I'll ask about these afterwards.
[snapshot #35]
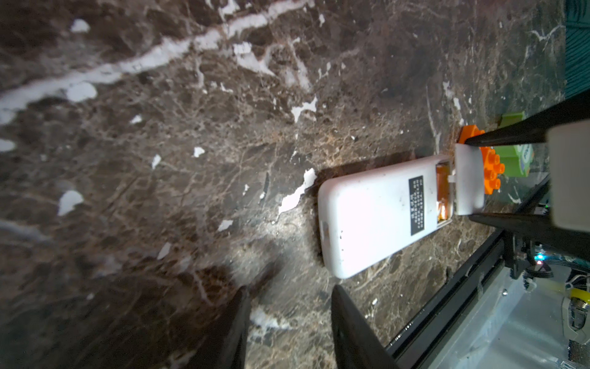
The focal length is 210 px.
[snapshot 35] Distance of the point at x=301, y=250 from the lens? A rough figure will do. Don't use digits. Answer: five inches
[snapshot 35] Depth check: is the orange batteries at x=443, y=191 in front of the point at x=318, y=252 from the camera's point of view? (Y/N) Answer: N
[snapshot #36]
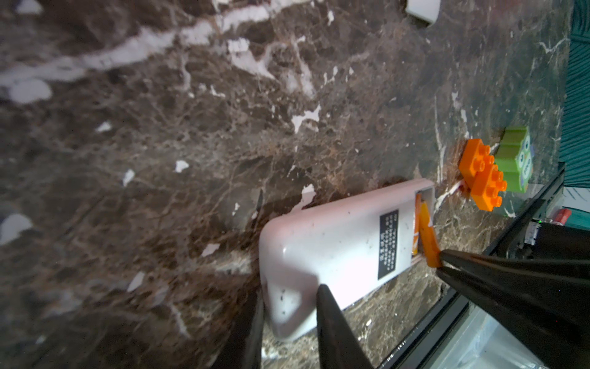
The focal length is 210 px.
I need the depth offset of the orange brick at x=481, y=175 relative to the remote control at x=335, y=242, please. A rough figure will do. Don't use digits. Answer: four inches
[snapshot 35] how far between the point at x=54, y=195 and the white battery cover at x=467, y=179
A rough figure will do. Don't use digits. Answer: nine inches
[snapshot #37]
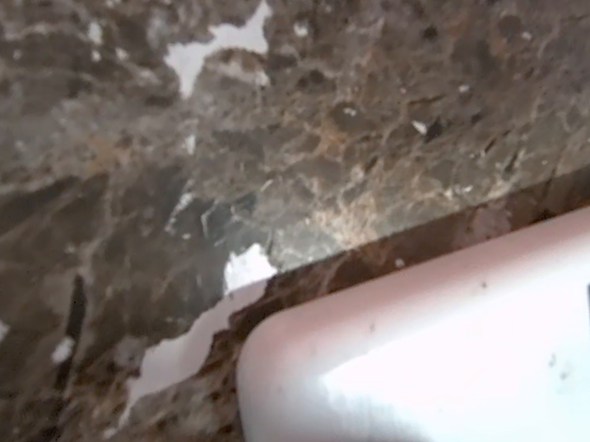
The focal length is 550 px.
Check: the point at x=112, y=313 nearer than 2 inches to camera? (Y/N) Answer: N
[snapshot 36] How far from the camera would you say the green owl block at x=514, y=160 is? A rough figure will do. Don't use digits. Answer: nine inches
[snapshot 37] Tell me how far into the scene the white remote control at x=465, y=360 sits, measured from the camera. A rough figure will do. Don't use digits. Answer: four inches
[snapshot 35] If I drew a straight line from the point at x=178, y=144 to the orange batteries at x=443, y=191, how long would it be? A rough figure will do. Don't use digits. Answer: seven inches
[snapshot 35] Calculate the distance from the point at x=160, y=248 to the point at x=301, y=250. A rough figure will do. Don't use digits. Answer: three inches
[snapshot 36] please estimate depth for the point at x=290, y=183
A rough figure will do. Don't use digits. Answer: four inches
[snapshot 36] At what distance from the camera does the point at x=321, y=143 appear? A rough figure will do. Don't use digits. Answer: four inches
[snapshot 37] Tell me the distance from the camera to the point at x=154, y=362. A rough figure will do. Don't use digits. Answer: four inches
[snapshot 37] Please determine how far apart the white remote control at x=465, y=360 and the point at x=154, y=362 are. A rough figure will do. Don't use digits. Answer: two inches
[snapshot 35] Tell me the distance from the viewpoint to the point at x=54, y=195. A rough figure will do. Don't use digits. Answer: three inches
